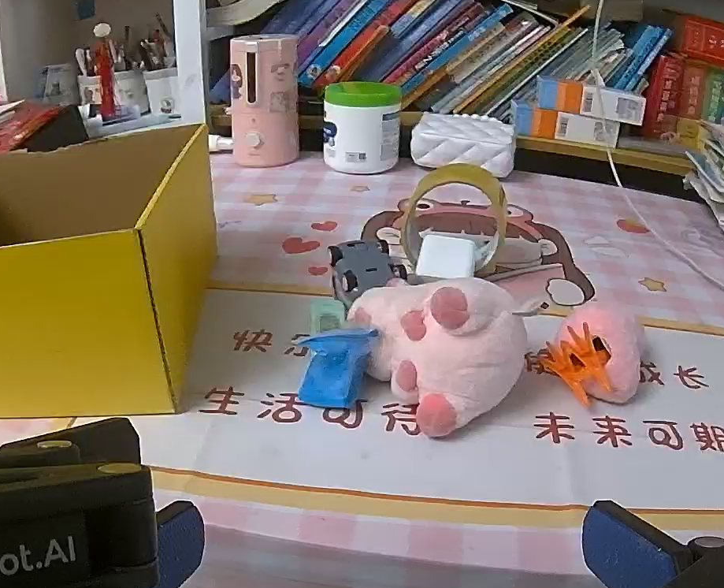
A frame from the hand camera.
the white charger block seen at <445, 258> distance from lens	445 mm
front-most of the point at <538, 146>, the pink plush toy seen at <451, 355>	The pink plush toy seen at <451, 355>
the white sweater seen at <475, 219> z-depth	Not in view
grey toy car pixel	<361, 269>
